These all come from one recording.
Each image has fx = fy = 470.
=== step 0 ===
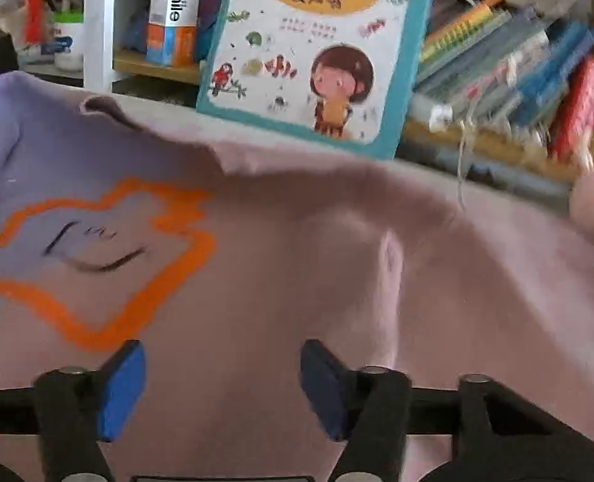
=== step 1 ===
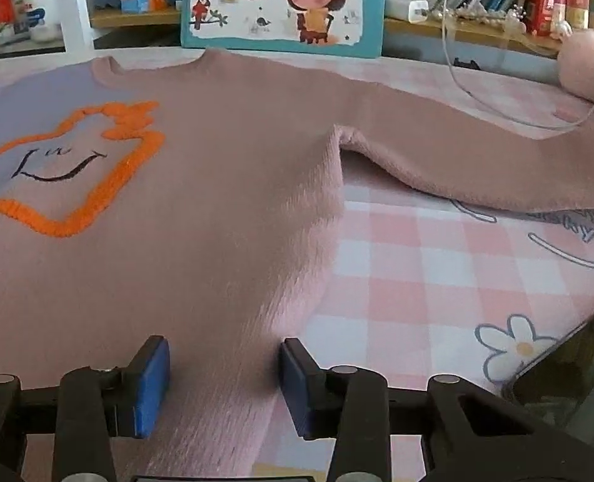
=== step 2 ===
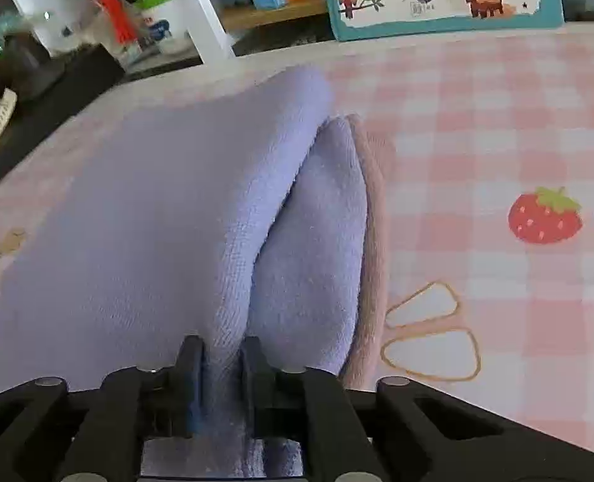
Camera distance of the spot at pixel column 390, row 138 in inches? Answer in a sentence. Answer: The camera is 11.3 in from the spot at pixel column 390, row 138.
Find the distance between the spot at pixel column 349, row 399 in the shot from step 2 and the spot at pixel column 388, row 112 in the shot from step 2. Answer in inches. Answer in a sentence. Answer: It's about 10.4 in.
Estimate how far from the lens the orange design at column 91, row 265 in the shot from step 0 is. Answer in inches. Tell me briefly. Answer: Maybe 9.6 in.
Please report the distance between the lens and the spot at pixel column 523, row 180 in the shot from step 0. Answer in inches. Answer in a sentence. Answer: I'd say 19.3 in.
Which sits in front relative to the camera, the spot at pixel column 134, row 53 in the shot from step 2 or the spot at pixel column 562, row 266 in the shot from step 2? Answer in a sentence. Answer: The spot at pixel column 562, row 266 in the shot from step 2 sits closer.
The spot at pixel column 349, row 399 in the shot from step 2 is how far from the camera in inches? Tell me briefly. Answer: Roughly 3.3 in.
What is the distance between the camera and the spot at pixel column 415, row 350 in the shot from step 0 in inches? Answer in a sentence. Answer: The depth is 9.6 in.
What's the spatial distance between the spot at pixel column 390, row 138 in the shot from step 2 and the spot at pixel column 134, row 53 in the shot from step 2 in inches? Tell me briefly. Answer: Somewhere around 22.4 in.
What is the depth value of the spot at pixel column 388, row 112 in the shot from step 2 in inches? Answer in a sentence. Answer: That's 12.3 in.
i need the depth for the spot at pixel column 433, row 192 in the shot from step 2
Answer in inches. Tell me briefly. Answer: Approximately 9.3 in.
